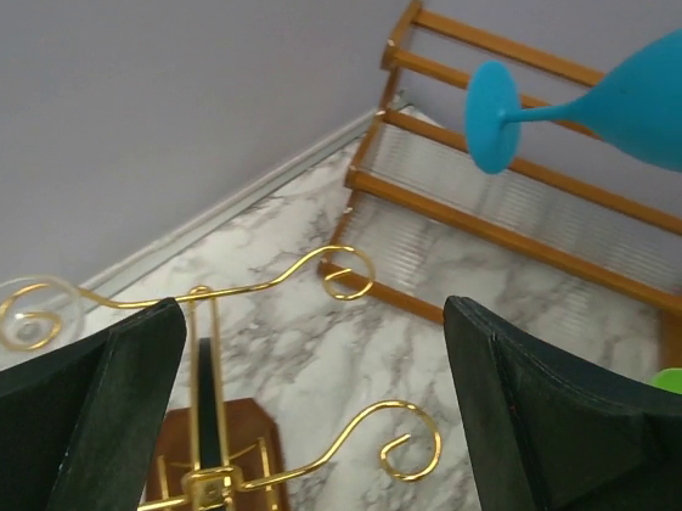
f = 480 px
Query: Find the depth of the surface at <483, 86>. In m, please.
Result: 0.299 m
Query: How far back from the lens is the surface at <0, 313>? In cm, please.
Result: 51.7 cm
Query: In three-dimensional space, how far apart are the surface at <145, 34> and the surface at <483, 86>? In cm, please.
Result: 32.3 cm
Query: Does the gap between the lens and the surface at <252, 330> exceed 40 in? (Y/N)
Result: N
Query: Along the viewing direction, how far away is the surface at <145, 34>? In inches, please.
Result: 17.3 in
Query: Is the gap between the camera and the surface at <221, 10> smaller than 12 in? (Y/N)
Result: N
